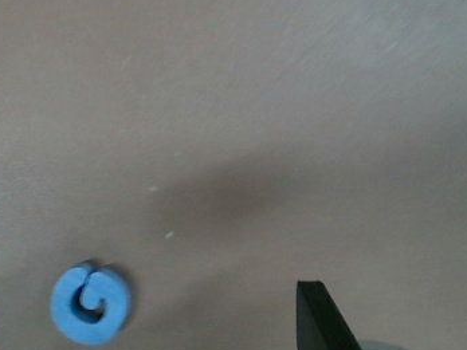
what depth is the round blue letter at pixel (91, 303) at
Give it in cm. 21.5 centimetres.
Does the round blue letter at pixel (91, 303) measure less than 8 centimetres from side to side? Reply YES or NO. YES.
